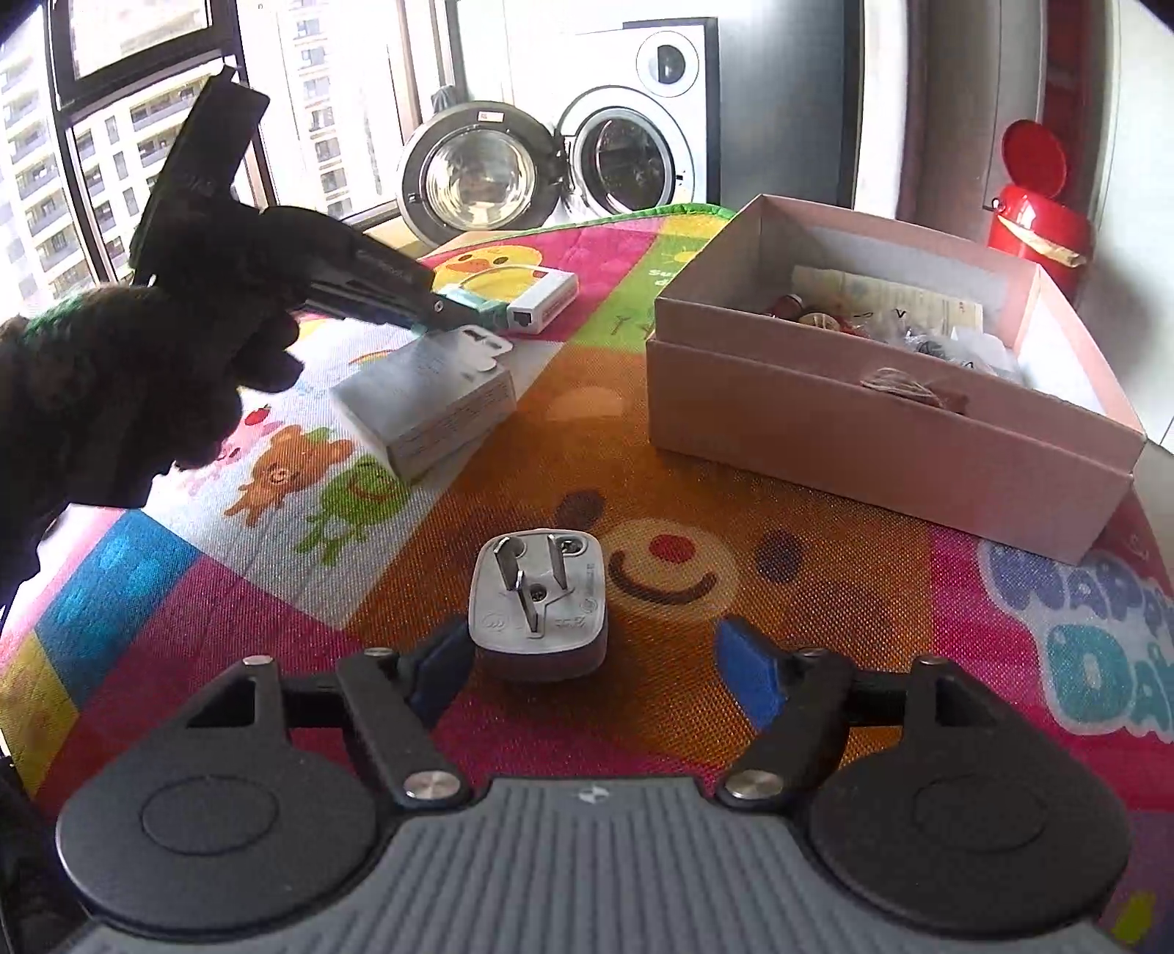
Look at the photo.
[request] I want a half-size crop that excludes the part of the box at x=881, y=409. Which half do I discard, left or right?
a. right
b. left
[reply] a
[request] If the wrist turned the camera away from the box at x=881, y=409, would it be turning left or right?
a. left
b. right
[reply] a
